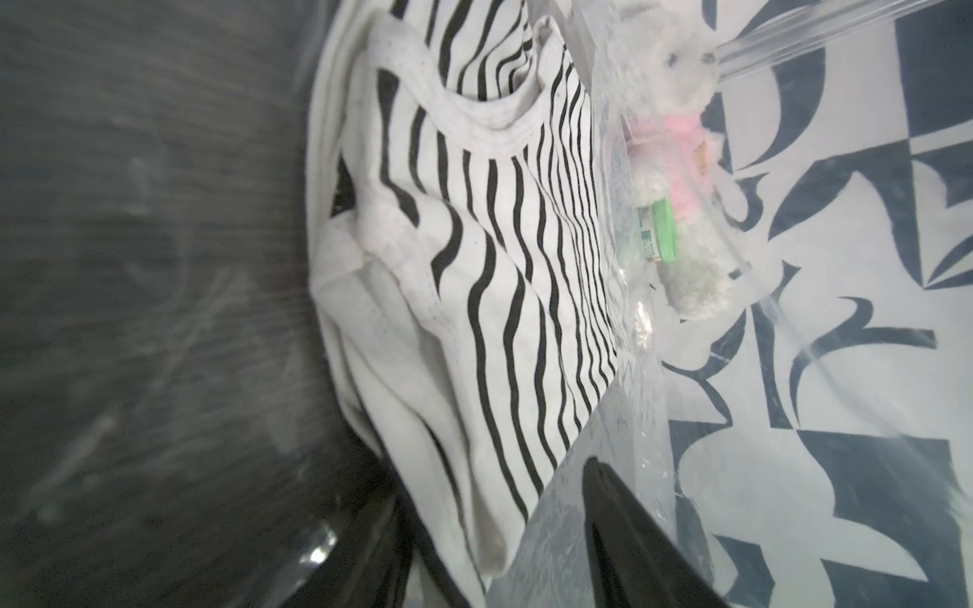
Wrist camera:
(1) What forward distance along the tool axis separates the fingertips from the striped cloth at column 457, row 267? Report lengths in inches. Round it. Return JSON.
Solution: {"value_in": 1}
